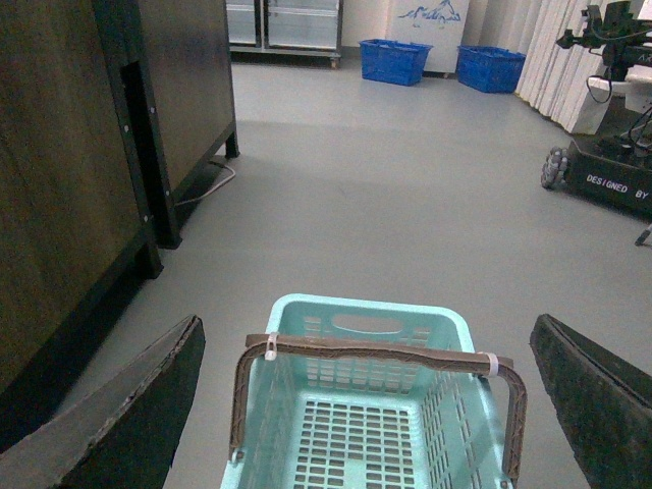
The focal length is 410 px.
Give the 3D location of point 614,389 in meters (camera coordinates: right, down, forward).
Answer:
(0.053, 0.026, 0.074)

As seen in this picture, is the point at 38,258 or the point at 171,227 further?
the point at 171,227

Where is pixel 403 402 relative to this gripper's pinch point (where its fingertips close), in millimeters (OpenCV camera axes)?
(124, 244, 595)

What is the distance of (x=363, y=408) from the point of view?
2.262ft

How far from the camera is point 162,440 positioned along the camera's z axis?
80 millimetres

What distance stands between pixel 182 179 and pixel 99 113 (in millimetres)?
440

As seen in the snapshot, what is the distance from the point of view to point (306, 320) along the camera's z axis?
0.647 m

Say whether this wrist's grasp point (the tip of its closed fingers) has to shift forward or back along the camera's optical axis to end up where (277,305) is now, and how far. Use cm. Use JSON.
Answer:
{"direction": "forward", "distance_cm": 51.3}

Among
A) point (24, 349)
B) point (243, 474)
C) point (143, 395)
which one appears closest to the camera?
point (143, 395)

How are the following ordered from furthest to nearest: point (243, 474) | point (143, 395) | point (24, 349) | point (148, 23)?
point (148, 23) → point (24, 349) → point (243, 474) → point (143, 395)

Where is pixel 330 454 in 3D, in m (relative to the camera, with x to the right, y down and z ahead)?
(0.007, 0.314, 0.620)

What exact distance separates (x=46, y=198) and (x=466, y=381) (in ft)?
2.213

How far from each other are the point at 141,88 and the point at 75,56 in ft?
0.631

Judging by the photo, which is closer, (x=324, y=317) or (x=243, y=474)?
(x=243, y=474)

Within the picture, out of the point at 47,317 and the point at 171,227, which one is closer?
the point at 47,317

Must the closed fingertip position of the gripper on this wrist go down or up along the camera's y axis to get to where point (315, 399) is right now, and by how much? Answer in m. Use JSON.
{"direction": "down", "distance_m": 0.239}

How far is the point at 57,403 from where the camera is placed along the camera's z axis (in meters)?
0.664

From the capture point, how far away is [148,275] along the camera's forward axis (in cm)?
97.7

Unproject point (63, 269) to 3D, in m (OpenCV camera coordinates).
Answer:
(-0.436, 0.032, 0.670)

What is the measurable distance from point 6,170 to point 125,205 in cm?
31.4

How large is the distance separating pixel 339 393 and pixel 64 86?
68.9cm

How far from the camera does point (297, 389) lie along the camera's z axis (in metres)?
0.698

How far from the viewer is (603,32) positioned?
1.240 meters

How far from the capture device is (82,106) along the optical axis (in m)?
0.703

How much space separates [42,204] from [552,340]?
0.724 m

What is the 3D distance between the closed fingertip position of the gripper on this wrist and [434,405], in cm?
59.5

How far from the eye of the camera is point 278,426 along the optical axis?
1.916 ft
